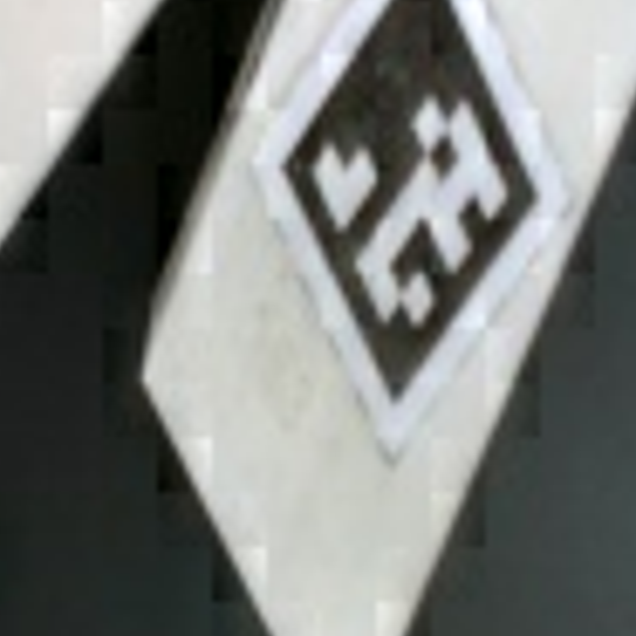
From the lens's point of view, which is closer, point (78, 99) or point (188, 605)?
point (78, 99)

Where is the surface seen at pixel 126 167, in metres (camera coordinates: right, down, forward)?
(-0.026, -0.012, 0.149)

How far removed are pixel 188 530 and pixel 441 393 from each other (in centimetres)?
4.8

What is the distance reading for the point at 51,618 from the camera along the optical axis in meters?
0.154

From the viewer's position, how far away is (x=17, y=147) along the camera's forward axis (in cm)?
11.4

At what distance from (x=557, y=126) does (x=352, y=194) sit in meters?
0.022

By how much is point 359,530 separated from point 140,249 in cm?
4.5

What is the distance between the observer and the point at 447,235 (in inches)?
4.74

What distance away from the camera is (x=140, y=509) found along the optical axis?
154 mm

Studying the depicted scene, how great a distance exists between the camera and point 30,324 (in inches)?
5.88

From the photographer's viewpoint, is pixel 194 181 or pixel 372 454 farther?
pixel 194 181

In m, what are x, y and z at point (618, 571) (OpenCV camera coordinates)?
(0.044, 0.021, 0.163)

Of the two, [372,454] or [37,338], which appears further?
[37,338]

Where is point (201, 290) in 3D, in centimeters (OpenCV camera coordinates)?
(-1.3, -0.2, 11.8)

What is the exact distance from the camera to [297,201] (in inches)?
4.66

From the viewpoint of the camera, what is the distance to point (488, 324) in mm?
122

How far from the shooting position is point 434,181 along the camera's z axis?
120mm

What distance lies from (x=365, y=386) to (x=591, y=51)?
0.031 m

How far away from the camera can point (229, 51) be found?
0.490ft
